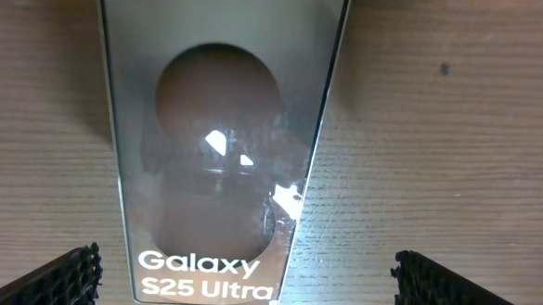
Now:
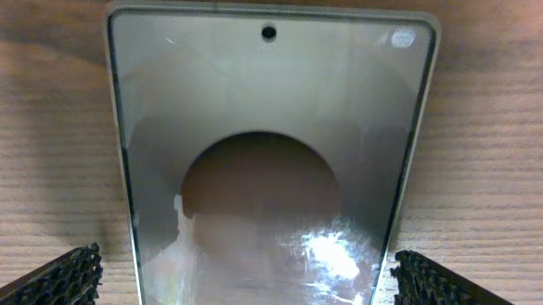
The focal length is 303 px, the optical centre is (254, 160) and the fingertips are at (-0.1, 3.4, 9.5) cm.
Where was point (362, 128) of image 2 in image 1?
[296, 44]
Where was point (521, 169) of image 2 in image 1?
[417, 92]
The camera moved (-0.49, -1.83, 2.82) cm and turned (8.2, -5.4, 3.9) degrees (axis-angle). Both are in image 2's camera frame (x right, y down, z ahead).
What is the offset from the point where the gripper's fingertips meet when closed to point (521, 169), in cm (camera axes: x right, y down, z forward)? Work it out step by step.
Same point in image 1: (417, 92)
Lens distortion: small
Corrected for the turn = (417, 92) rotated by (-8.2, 5.4, -3.9) degrees = (447, 122)
Parallax in x = 447 − 521 = -74 px
Pixels from centre = 447 − 254 = 193 px
Depth = (focal length × move right − pixels from centre × move ahead) / parallax = (303 × (-0.49) − 193 × 2.82) / (-74) = (-148.47 − 544.26) / (-74) = -692.73 / (-74) = 9.4 cm
Right of the camera ≈ 8.4 cm
Down from the camera ≈ 0.3 cm
Offset = (right, down, depth) − fingertips = (8.4, 0.3, 9.4) − (-0.1, 3.4, 9.5) = (8.5, -3.1, -0.1) cm
If I closed now, would that point be between the fingertips? no
